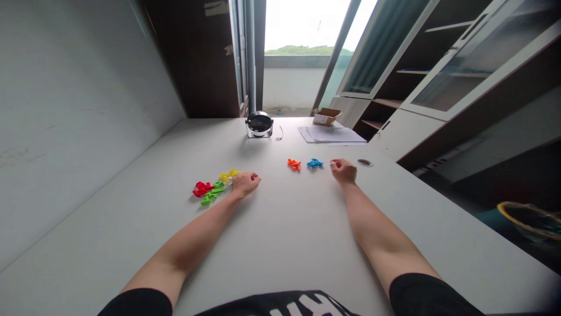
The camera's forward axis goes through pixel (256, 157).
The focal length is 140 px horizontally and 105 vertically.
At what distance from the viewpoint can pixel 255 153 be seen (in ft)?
2.222

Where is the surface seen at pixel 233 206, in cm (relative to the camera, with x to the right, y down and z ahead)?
(-6.4, 18.4, 38.6)

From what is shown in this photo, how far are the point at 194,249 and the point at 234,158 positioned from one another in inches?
17.20

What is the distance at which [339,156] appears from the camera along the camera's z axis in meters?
0.651

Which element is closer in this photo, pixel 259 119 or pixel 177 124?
pixel 259 119

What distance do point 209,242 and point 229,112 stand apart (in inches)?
42.42

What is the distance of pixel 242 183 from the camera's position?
451 mm

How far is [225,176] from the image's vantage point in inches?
21.37

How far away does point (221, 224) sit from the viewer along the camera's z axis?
1.137 ft

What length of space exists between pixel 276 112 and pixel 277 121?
2226 millimetres

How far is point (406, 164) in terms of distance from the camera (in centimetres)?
140.5

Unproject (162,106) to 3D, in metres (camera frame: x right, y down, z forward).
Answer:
(-0.589, -0.422, 0.856)

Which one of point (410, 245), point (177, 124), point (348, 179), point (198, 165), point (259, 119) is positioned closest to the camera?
point (410, 245)

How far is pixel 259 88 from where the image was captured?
6.017 ft

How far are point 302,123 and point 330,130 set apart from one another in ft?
0.643

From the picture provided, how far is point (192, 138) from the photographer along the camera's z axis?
804mm

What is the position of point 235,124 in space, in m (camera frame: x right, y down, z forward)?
(-0.153, -0.331, 1.028)

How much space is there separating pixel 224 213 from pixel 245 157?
350mm

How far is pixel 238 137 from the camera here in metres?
0.825

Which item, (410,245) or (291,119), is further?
(291,119)

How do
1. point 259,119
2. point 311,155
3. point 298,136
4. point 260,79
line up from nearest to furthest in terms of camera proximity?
point 311,155, point 259,119, point 298,136, point 260,79

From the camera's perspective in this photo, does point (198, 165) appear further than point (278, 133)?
No

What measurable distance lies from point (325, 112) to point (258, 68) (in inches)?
51.23
